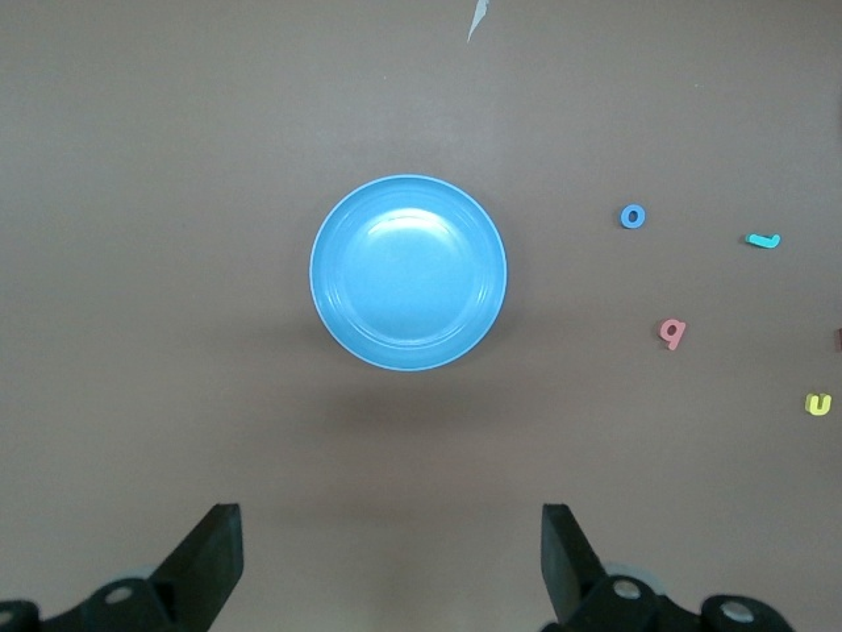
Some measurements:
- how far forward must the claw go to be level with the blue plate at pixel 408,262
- 37.1 centimetres
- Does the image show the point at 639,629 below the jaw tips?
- yes
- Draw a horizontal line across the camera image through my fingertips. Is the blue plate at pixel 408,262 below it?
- no
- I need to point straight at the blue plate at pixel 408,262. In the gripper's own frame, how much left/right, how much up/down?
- 0.7 centimetres left, 9.1 centimetres up
